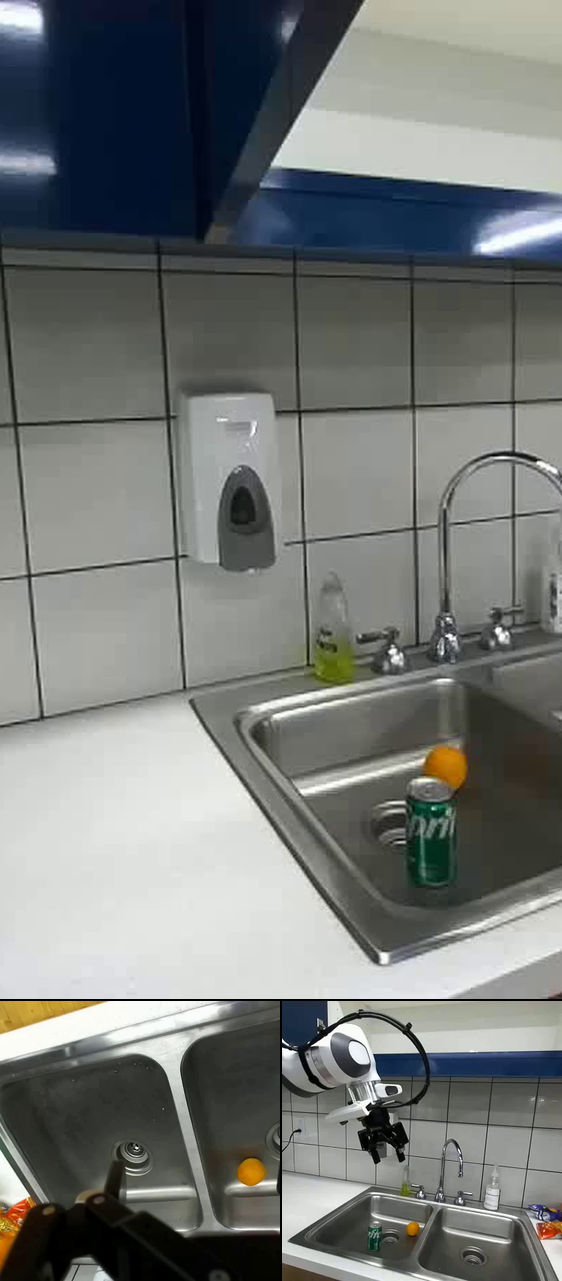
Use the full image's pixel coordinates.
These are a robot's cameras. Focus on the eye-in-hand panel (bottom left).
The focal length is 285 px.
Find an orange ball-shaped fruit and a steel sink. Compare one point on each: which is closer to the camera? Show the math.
Orange ball-shaped fruit: at (251, 1171), depth ≈ 61.3 cm
Steel sink: at (187, 1129), depth ≈ 49.7 cm
Depths: 49.7 < 61.3
Answer: steel sink
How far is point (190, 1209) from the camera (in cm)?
68.9
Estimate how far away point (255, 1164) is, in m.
0.616
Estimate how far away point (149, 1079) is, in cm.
58.3
